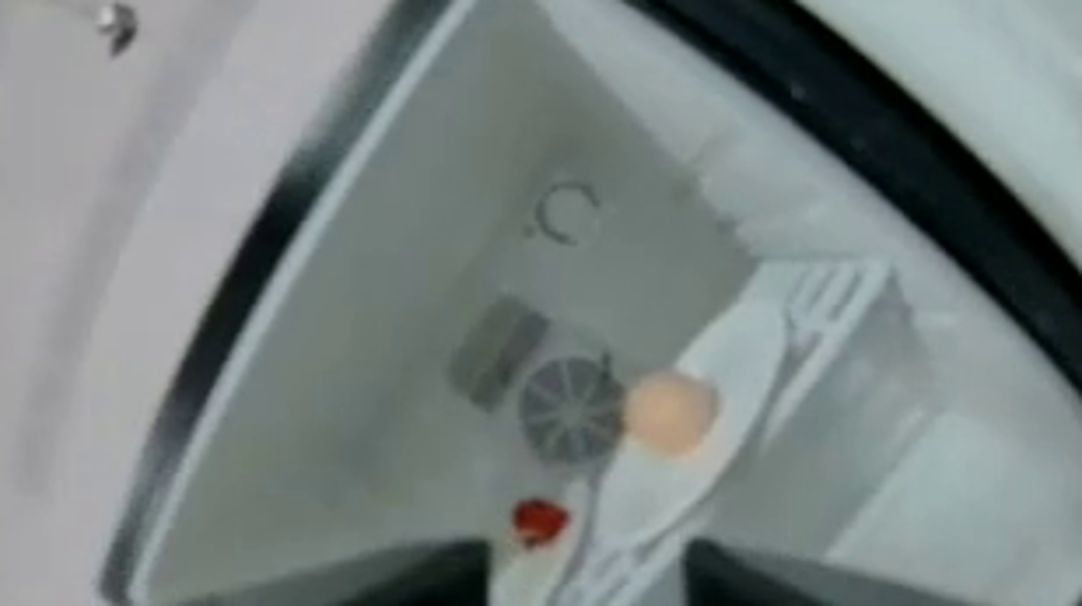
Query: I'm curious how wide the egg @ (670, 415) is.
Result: approx. 4.1 centimetres
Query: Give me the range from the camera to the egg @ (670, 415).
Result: approx. 23.9 centimetres
